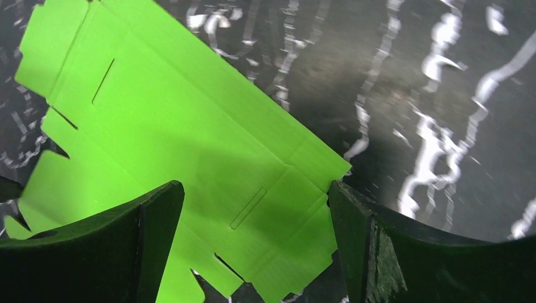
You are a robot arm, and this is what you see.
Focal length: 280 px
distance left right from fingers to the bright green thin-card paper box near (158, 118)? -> Left 61 millimeters
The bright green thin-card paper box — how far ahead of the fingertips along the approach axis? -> Approx. 47 millimeters
